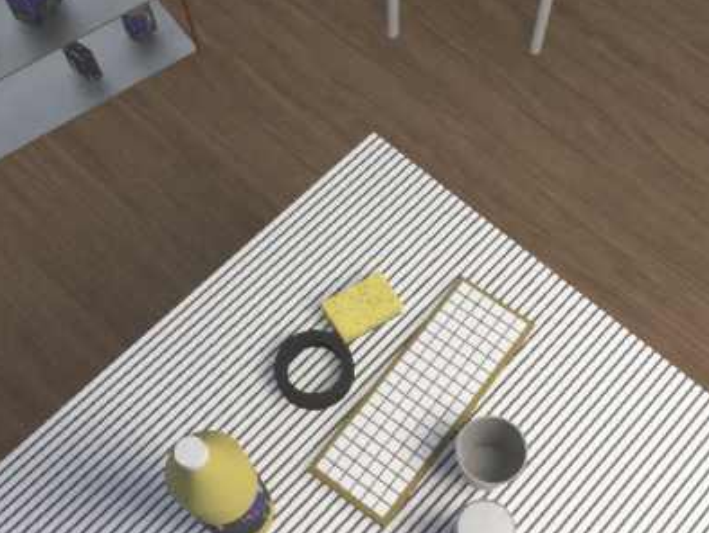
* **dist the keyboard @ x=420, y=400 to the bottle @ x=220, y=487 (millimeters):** 366
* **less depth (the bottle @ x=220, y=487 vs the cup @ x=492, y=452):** bottle
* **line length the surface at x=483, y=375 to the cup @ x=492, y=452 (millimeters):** 107
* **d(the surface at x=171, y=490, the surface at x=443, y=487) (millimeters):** 387
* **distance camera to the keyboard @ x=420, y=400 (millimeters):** 1148
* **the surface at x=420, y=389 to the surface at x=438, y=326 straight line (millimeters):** 96
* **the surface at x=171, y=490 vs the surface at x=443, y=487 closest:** surface at x=171, y=490
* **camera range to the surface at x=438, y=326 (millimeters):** 1194
